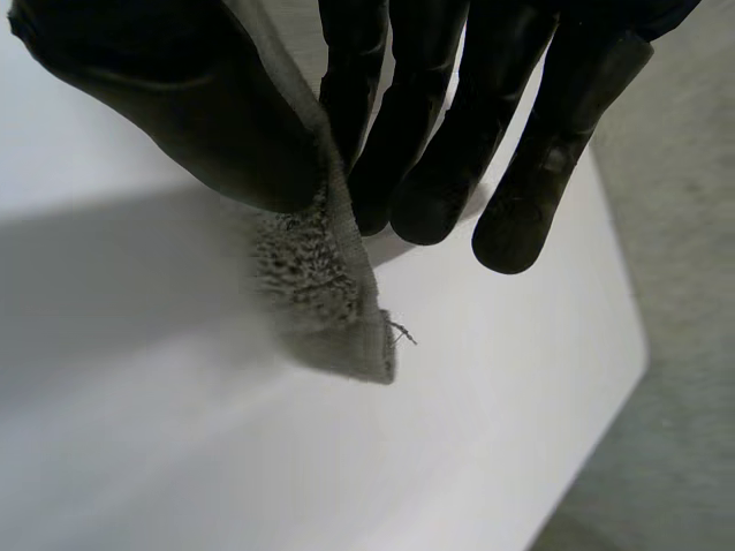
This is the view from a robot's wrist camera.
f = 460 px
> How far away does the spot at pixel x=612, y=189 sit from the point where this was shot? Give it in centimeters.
65.8 cm
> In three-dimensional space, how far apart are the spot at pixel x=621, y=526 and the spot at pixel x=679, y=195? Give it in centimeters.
59.1 cm
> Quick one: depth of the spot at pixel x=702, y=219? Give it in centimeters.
59.4 cm
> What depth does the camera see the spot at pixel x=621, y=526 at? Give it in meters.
0.807 m
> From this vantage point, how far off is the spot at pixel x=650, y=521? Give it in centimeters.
76.8 cm
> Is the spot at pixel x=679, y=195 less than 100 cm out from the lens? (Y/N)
Y
